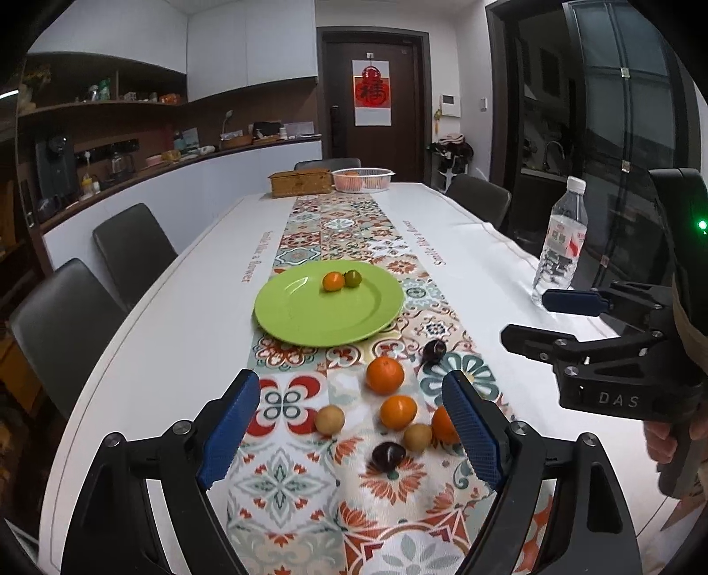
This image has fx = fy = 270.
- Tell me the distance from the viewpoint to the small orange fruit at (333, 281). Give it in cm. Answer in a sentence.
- The range from the camera to the small orange fruit at (333, 281) is 42.0 cm.
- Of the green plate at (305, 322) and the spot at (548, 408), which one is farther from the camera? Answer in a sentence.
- As for the spot at (548, 408) and the green plate at (305, 322), the farther away is the green plate at (305, 322).
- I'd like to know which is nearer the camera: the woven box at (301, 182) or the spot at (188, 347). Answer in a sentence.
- Looking at the woven box at (301, 182) and the spot at (188, 347), what sits nearer the lens is the spot at (188, 347).
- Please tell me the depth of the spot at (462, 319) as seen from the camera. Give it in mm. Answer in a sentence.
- In camera coordinates, the spot at (462, 319) has a depth of 370 mm.
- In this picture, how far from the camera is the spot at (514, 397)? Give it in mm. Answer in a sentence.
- The spot at (514, 397) is at a depth of 252 mm.
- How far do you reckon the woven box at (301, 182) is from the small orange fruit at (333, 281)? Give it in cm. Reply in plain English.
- Straight-line distance, the woven box at (301, 182) to the small orange fruit at (333, 281): 78.5 cm.
